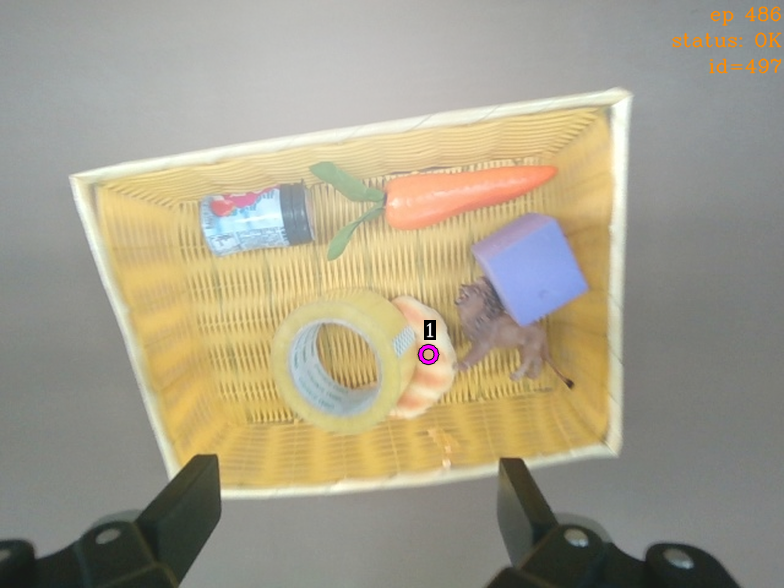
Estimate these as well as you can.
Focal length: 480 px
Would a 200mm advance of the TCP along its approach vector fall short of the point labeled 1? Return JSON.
{"result": true}
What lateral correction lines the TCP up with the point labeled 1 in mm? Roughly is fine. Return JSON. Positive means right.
{"right_mm": 41}
